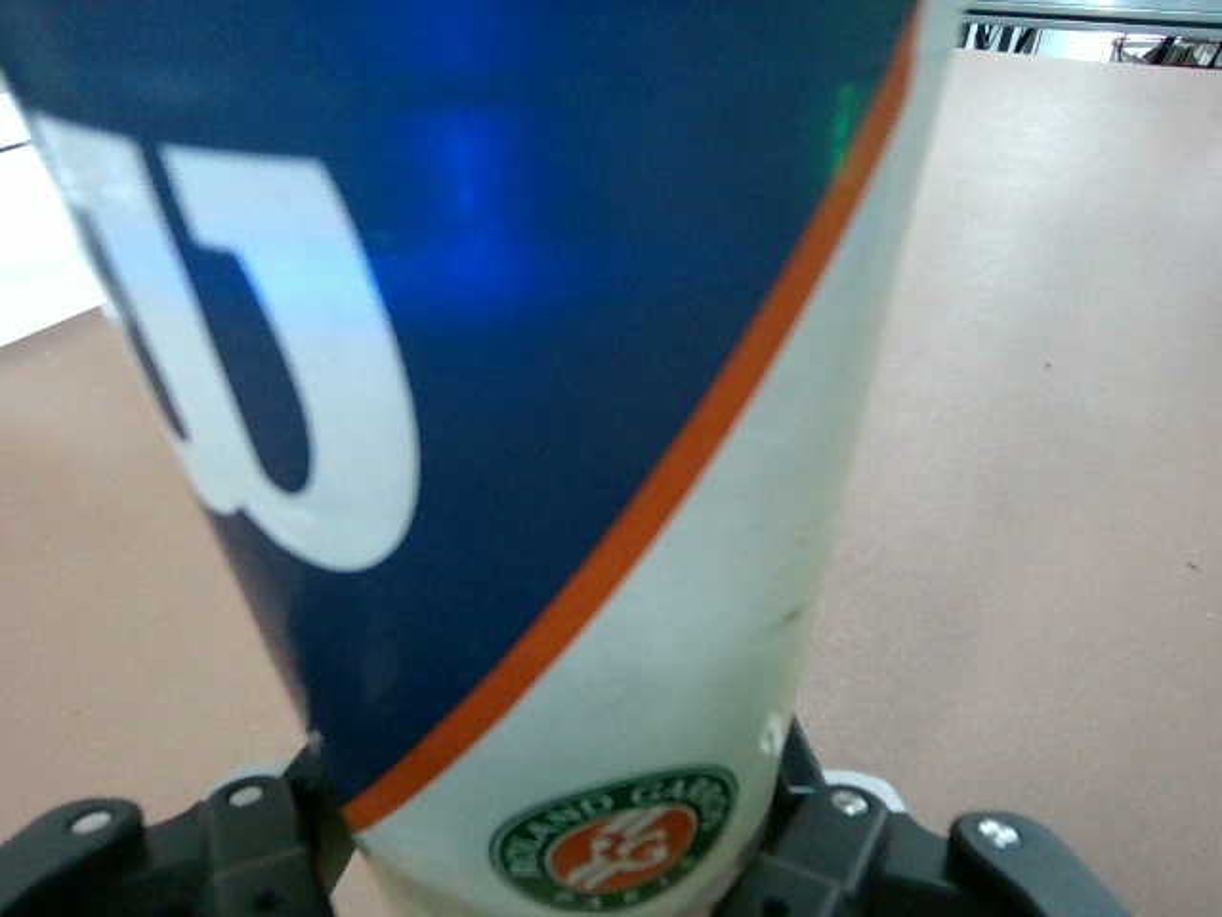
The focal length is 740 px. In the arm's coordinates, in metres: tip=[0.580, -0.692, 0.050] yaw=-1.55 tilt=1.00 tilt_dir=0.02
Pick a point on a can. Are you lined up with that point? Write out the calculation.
Can: at (573, 383)
Going straight down, the gripper lands at: (582, 861)
Error right in the image ≈ 0.010 m
Error up in the image ≈ -0.048 m, ignoring height (the point only appears above the landing spot because of the viewpoint)
Image right, in the arm's axes = (cos(yaw), sin(yaw)) = (cos(-1.55), sin(-1.55)) = (0.021, -1.000)
Image up, in the arm's axes = (-sin(yaw), cos(yaw)) = (1.000, 0.021)
Move = error right × image right + error up × image up = 0.010 × (0.021, -1.000) + (-0.048) × (1.000, 0.021) = (-0.048, -0.011) m
Target = tip + move = (0.580, -0.692) + (-0.048, -0.011) = (0.532, -0.703) m
Distance to move = √((-0.048)² + (-0.011)²) = 0.049 m
Lined up (within 0.02 m)? 0.049 ≥ 0.02, so no
